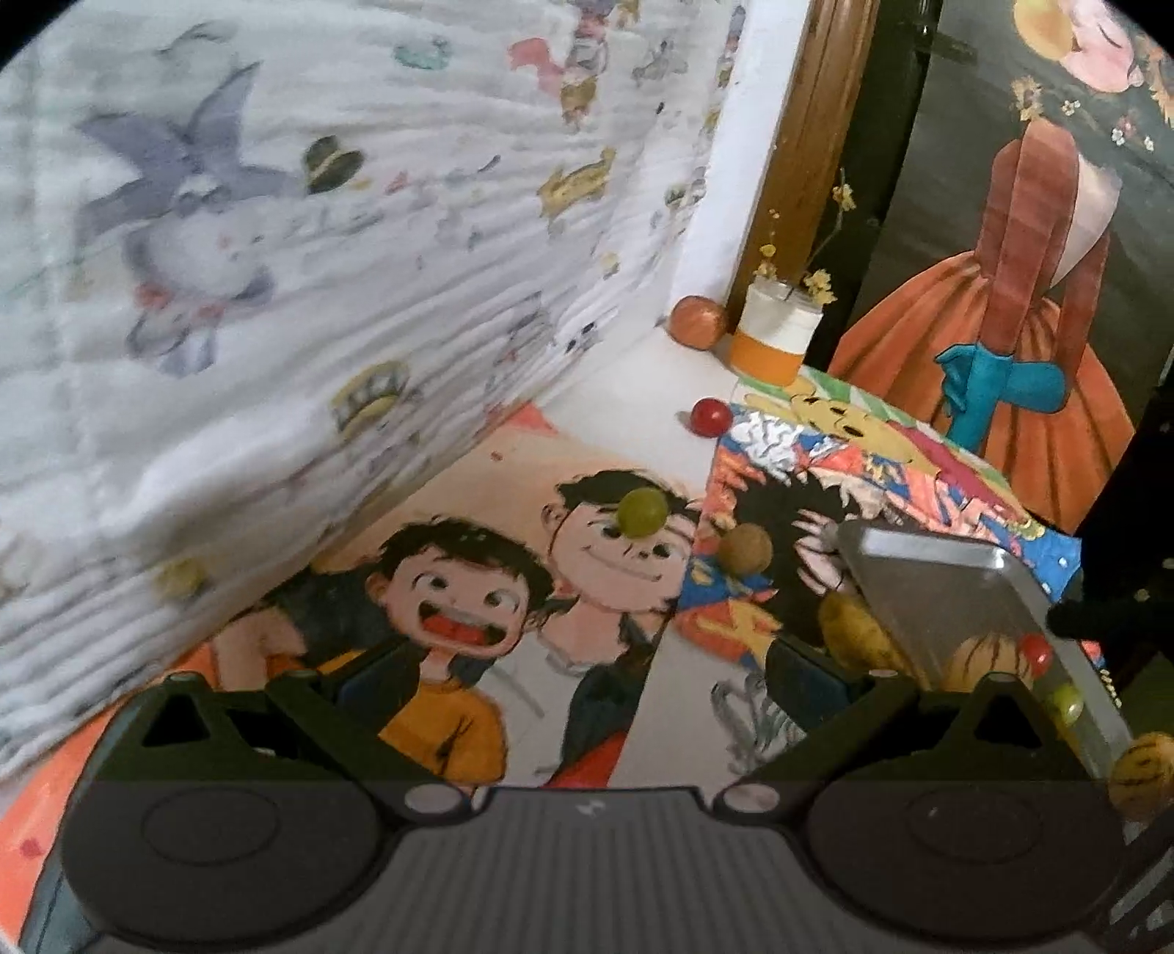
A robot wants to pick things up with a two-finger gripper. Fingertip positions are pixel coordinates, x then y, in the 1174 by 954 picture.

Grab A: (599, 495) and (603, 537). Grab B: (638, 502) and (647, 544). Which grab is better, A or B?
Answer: B

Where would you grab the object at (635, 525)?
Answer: [[594, 514], [683, 532]]

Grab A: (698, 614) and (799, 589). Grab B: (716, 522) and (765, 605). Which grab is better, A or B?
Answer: B

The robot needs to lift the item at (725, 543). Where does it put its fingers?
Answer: [[688, 569], [785, 553]]

